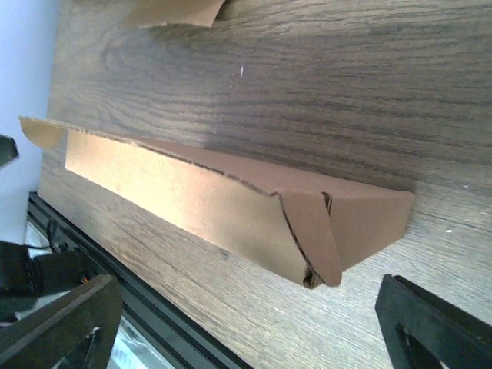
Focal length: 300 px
how far forward must the claw go to be level with the box located at (170, 177)
(Unit: cm)
Still 5.3 centimeters.
Do we move right or left to line up with the box located at (170, 177)?
My answer: left.
vertical offset, wrist-cam image, gripper line to the box located at (170, 177)
(Unit: cm)
About 1.7 centimeters up.
